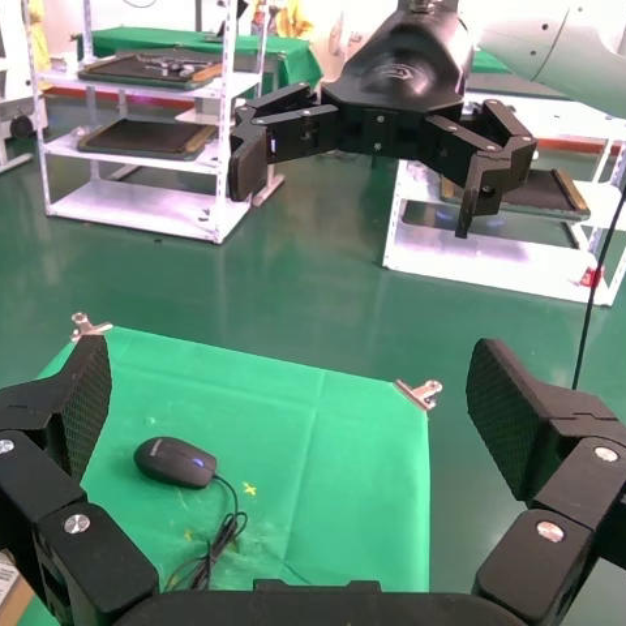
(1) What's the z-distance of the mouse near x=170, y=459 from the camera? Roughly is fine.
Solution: Somewhere near 710 mm.
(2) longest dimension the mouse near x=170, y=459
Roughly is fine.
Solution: Roughly 103 mm at its longest.
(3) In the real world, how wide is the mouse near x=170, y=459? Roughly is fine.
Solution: Somewhere near 53 mm.
